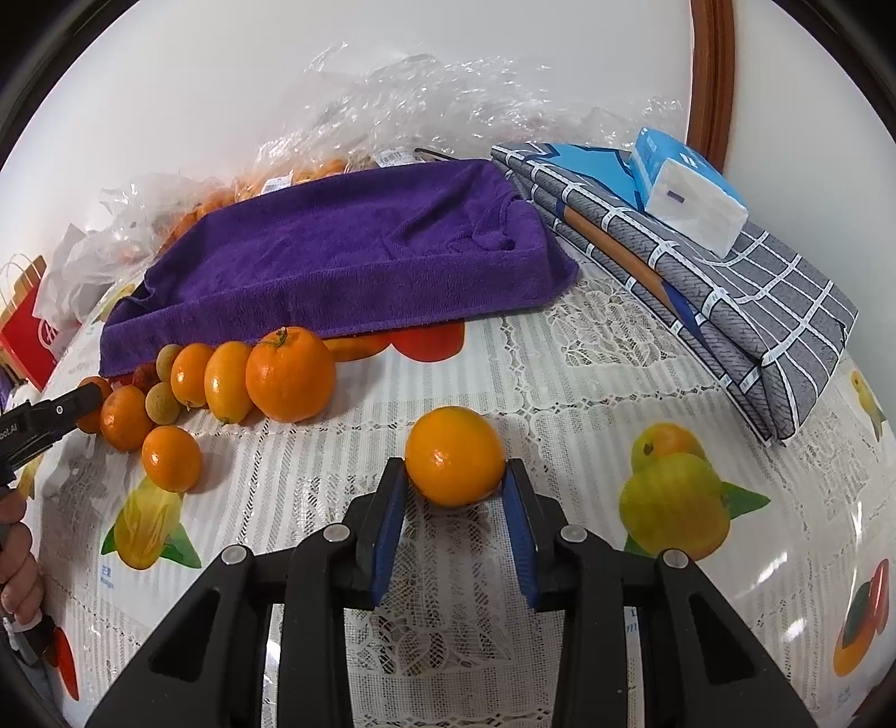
Can I get the width of the small orange at <455, 463>? (Unit: mm) No need to be exact.
=> 31 millimetres
how far apart the purple towel at <434, 241> and the small orange at <455, 463>
(Unit: mm) No need to be exact.
=> 178 millimetres
Depth to the purple towel, please. (Unit: mm) No need to be exact.
=> 229 millimetres
